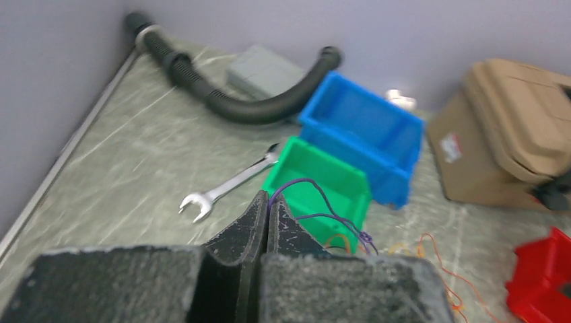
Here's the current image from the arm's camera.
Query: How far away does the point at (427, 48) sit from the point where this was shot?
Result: Its depth is about 61.4cm.
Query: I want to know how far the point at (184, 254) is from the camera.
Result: I'd say 3.4cm.
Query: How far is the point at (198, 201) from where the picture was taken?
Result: Its depth is about 46.7cm.
